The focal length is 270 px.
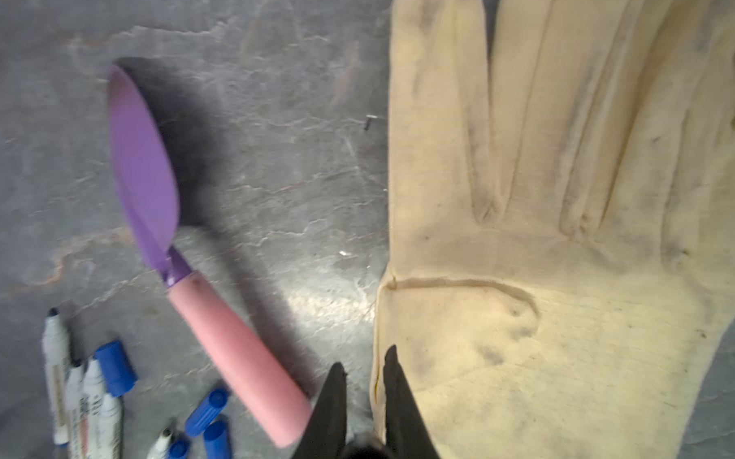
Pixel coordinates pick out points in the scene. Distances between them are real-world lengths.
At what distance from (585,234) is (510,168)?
1.46 inches

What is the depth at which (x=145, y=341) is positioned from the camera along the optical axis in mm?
192

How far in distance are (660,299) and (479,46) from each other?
0.370 feet

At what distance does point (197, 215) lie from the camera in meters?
0.154

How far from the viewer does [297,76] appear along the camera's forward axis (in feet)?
0.403

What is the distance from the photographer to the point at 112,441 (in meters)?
0.217

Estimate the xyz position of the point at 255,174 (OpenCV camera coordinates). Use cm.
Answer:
(-5.7, -2.7, 13.9)

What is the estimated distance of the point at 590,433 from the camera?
0.128 meters

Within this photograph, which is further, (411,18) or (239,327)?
(239,327)

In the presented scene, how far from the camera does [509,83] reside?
96 millimetres

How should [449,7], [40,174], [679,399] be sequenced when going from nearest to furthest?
[449,7]
[679,399]
[40,174]

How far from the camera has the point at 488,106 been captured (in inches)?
3.91

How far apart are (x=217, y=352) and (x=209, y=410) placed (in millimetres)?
68

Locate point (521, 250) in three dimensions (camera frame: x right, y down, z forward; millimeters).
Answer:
(63, 8, 113)

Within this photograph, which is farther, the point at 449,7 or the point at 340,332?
the point at 340,332

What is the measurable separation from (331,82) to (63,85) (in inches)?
6.46

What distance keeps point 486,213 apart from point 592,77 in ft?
0.171

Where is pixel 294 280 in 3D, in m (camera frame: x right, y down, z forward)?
(-0.040, 0.026, 0.149)

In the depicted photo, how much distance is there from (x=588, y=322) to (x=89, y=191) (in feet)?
0.912

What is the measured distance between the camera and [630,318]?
0.111 m

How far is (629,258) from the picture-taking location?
0.340ft

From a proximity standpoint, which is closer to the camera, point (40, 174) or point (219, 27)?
point (219, 27)

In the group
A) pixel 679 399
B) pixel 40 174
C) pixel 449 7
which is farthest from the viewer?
pixel 40 174
